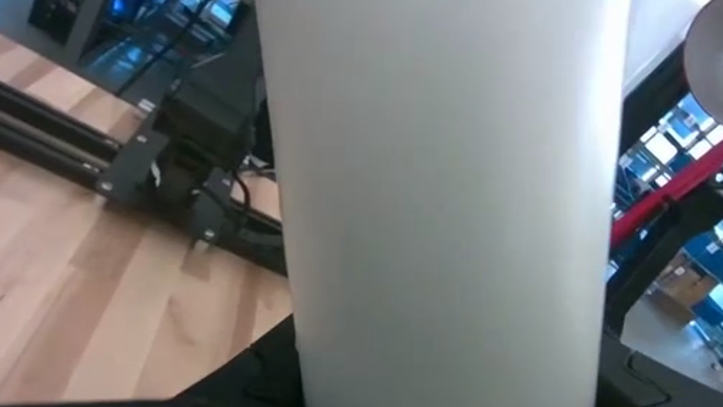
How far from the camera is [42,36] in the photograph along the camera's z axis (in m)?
1.99

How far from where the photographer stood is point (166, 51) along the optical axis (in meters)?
2.15

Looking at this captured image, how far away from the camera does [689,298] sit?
4.31 meters

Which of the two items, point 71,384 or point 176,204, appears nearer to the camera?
point 71,384

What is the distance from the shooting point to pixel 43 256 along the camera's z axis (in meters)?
0.40

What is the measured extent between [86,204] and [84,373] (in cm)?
18.2

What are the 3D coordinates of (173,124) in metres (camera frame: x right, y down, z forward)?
(-0.175, -0.074, 0.451)

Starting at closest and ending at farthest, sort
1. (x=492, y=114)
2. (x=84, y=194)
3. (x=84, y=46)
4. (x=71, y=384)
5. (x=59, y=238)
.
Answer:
(x=492, y=114) → (x=71, y=384) → (x=59, y=238) → (x=84, y=194) → (x=84, y=46)

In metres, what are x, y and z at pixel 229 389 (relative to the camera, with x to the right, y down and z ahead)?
(-0.017, 0.025, 0.062)

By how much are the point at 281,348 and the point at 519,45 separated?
0.06 m

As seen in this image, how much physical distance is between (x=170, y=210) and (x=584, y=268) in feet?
1.62

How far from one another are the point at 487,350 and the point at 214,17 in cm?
291.3

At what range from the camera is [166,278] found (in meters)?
0.46

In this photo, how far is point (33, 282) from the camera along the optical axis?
0.38 metres

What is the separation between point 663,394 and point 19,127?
0.56 meters

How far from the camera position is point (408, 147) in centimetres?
5.3

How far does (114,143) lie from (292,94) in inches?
21.39

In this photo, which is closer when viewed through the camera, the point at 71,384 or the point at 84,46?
the point at 71,384

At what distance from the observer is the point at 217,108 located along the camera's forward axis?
44.6 cm

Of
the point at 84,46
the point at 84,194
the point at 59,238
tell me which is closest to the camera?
the point at 59,238

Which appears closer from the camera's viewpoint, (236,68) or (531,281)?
(531,281)

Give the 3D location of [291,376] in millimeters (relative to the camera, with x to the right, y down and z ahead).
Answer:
(-10, 25, 66)

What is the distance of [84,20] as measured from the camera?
1.59 meters
